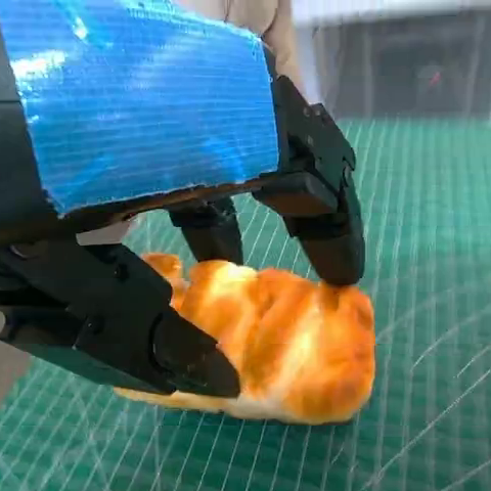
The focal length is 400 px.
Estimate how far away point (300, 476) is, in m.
0.156
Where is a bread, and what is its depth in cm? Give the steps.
Location: (277, 343)
Opposite edges: (239, 417), (262, 269)
Apparent size = √((262 - 239)² + (417 - 269)²) = 150 px
Real size ≈ 5.8 cm
Depth = focal length · real size / apparent size = 400 · 5.8 / 150 = 15.5 cm
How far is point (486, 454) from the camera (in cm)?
15.1
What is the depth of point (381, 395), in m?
0.174
